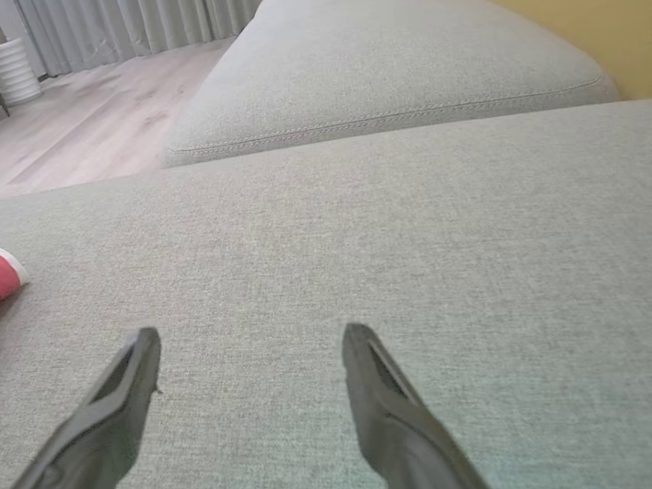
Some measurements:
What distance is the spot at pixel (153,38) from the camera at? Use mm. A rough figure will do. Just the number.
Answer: 3415
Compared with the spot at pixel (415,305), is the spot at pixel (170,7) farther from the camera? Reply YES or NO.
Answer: YES
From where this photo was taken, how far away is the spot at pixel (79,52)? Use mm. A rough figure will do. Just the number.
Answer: 3434
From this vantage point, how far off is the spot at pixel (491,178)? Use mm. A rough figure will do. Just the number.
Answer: 284
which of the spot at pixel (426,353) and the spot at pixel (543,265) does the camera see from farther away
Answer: spot at pixel (543,265)
